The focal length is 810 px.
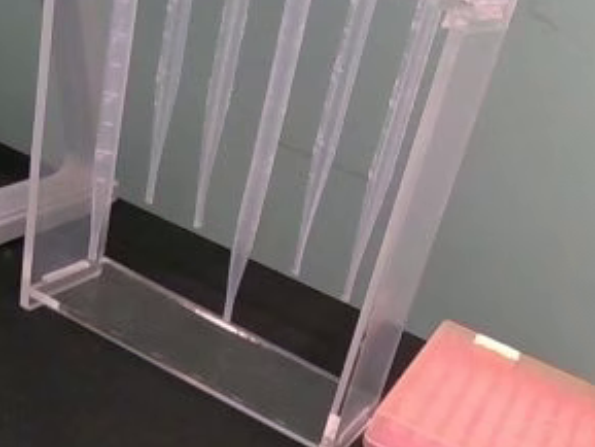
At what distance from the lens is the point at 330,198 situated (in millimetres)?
752

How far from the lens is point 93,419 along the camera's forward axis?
1.034 ft

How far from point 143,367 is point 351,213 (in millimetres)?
426

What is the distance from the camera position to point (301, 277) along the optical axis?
0.79 metres

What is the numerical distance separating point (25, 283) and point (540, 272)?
464 mm

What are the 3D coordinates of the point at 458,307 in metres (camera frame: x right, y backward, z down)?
(0.149, -0.740, 0.078)

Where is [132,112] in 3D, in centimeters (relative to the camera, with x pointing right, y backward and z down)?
(-15.7, -84.3, -10.6)

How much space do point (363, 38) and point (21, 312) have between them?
0.631 ft

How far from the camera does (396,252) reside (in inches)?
11.23

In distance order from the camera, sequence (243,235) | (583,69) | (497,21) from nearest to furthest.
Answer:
(497,21)
(243,235)
(583,69)

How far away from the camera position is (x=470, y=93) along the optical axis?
0.27 metres

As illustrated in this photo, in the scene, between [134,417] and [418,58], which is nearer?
[418,58]

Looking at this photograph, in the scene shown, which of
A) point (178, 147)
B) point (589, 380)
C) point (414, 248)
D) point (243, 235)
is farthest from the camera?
point (178, 147)

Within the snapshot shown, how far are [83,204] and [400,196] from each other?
15.5 cm

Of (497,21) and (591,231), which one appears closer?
(497,21)

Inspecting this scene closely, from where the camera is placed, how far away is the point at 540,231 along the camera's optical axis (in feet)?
2.24

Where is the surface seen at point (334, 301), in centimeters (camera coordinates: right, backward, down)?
(2.0, -43.6, 4.2)

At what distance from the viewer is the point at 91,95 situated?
34.2 centimetres

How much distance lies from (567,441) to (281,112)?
158 mm

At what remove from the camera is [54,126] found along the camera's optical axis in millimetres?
338

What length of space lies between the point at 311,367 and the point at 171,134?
0.51 meters

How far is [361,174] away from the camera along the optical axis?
733 mm

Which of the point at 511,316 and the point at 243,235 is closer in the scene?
the point at 243,235
